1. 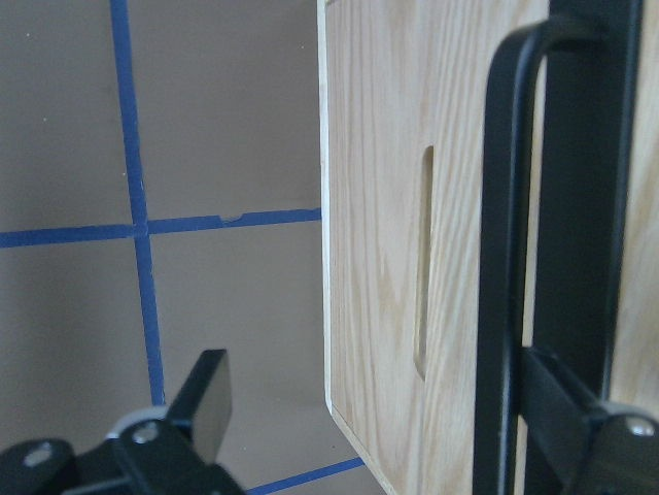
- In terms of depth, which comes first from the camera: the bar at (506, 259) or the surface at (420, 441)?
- the bar at (506, 259)
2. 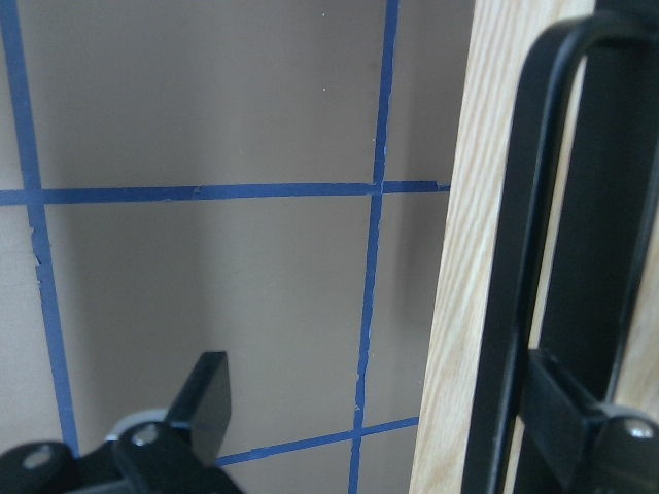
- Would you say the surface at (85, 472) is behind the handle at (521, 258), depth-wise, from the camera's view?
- no
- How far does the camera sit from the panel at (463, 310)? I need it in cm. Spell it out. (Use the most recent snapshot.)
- twenty centimetres
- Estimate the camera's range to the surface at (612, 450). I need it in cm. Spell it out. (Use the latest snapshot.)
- nine centimetres
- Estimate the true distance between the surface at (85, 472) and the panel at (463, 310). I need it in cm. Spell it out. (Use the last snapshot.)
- fifteen centimetres
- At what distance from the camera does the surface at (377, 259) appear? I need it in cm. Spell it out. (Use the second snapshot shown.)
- forty centimetres
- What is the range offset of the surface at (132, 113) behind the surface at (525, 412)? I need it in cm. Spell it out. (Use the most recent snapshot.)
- seventeen centimetres
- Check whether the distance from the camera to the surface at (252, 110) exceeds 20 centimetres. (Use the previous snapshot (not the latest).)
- yes
